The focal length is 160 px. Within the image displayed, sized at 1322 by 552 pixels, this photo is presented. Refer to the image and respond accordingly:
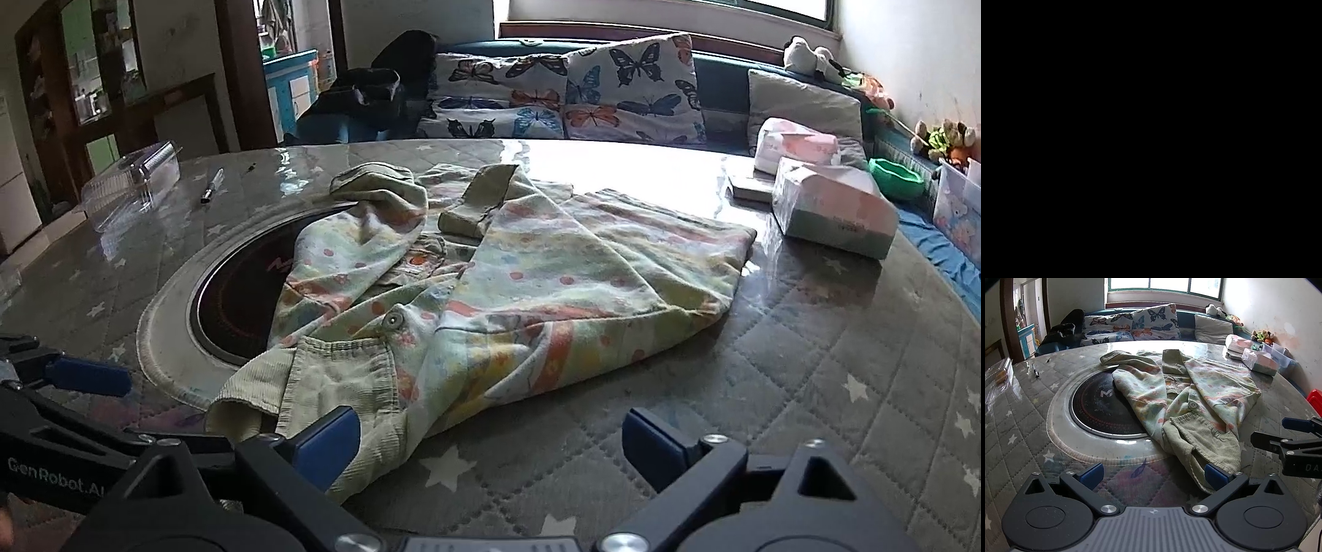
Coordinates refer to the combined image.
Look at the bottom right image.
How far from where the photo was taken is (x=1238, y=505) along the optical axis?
5.5 centimetres

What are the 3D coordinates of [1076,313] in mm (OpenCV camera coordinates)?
(-913, -1325, 1301)

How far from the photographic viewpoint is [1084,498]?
6.5 centimetres

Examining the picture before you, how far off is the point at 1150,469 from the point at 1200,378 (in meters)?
0.234

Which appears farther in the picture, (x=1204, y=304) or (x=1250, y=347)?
(x=1204, y=304)

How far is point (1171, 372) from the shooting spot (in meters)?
0.355

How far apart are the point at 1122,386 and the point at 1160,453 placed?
148 mm

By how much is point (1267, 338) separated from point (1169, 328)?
132.3cm

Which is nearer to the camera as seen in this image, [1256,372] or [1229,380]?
[1229,380]

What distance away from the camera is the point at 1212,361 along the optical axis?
0.426m

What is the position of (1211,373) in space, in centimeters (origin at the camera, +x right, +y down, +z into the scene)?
(13.2, -12.2, 33.5)

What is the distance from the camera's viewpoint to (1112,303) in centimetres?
166.3

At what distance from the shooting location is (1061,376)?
0.341 meters

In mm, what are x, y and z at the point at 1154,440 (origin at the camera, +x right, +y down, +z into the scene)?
(-1, 19, 220)

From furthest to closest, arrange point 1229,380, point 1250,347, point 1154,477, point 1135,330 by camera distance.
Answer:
point 1135,330
point 1250,347
point 1229,380
point 1154,477

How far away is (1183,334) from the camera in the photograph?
69.95 inches

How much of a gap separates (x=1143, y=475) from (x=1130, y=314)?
190.9cm

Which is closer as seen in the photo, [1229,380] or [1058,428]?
[1058,428]

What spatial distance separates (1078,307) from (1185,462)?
2.220 metres

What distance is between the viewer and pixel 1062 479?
0.079 meters

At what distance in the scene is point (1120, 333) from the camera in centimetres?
151.5

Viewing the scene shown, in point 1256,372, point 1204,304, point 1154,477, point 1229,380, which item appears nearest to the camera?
point 1154,477
